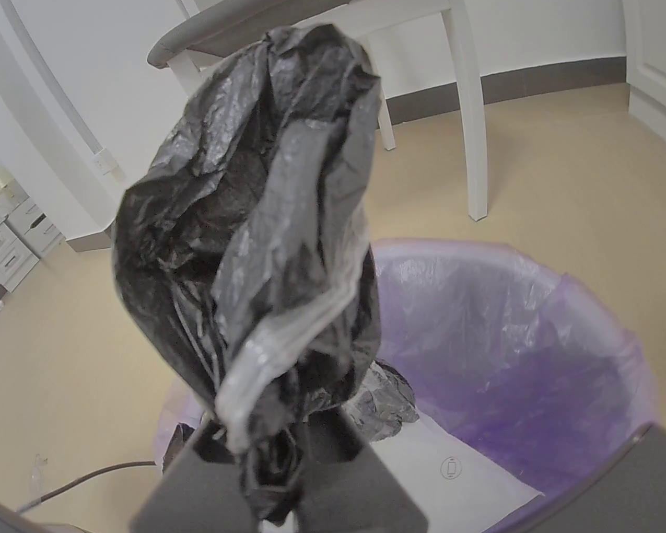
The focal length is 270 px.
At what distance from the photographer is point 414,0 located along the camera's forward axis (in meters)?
0.22

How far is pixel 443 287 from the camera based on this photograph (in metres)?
0.16

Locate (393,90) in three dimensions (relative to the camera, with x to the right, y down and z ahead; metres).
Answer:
(0.212, -0.535, 0.745)

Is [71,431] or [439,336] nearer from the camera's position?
[439,336]

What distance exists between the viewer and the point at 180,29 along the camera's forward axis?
16.7cm

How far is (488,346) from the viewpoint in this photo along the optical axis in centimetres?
16.3

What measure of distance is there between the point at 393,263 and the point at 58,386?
886mm

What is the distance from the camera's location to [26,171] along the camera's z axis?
64.6 cm

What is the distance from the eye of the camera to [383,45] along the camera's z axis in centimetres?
64.0

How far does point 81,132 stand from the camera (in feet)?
2.05

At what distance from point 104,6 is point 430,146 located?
973 millimetres

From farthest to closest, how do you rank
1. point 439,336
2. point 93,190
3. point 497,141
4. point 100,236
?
point 100,236 > point 93,190 > point 497,141 > point 439,336

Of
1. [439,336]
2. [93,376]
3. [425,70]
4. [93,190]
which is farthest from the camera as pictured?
[93,190]

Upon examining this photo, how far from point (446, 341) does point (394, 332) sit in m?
0.04

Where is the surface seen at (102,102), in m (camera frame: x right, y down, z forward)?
(-0.721, -0.510, 0.555)

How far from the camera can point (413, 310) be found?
0.17 m

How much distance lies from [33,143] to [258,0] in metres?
1.13

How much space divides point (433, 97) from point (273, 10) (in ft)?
2.32

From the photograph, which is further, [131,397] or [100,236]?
[100,236]

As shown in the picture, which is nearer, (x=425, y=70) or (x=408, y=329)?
(x=408, y=329)

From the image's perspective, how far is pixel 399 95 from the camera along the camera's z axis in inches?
29.61

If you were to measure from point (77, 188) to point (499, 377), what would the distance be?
4.302 ft

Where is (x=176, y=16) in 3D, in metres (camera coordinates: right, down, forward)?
(-0.332, -0.566, 0.382)
